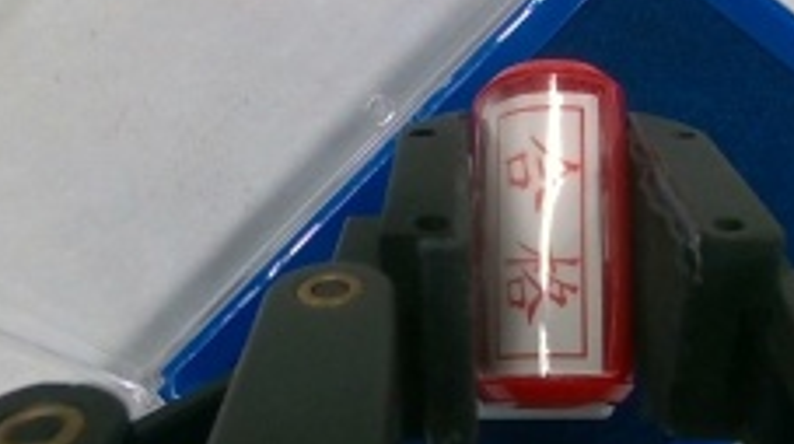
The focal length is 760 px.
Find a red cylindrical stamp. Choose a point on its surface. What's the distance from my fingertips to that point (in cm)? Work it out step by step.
Where the fingertips would meet: pixel (526, 219), depth: about 10.8 cm
Red cylindrical stamp: pixel (550, 260), depth: about 10.1 cm
Ahead = object depth - fingertip depth = 10.1 - 10.8 = -0.7 cm
Right of the fingertips: about 0.3 cm
Down from the fingertips: about 0.6 cm
Total distance = sqrt(ahead^2 + right^2 + down^2) = sqrt((-0.7)^2 + 0.3^2 + 0.6^2) = 1.0 cm
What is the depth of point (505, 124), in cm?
10.6
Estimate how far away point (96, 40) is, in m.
0.168
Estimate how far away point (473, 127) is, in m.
0.113
